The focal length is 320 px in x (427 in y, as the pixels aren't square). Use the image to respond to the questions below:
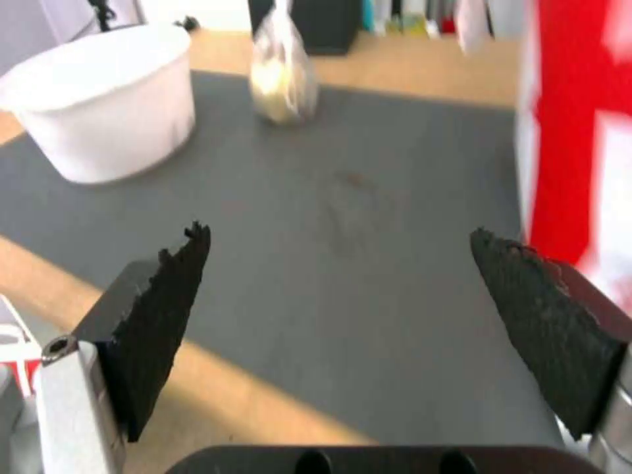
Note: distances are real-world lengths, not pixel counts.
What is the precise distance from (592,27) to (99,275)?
0.41 meters

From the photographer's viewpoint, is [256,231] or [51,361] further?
[256,231]

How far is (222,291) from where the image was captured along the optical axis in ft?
0.97

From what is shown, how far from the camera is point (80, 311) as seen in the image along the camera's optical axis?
0.30 metres

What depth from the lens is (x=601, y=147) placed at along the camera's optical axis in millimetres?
141

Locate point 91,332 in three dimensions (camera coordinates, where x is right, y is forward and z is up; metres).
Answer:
(-0.052, 0.073, -0.016)

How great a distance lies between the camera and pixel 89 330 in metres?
0.07

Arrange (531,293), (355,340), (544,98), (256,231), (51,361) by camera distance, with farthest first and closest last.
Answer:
(256,231) → (355,340) → (544,98) → (531,293) → (51,361)

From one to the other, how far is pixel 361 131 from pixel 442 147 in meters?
0.11

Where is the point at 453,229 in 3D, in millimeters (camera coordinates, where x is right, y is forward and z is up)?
(132, 307, 7)

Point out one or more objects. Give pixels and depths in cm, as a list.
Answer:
- knotted bag (282, 79): 39.8 cm
- bowl (105, 108): 34.6 cm

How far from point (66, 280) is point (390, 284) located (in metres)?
0.33

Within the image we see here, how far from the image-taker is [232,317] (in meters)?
0.28

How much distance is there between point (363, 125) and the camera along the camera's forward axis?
17.51 inches

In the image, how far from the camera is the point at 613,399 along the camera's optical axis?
0.07m

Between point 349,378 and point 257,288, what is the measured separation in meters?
0.11

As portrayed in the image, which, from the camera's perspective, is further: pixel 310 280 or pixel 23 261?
pixel 23 261

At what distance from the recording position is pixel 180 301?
99 mm
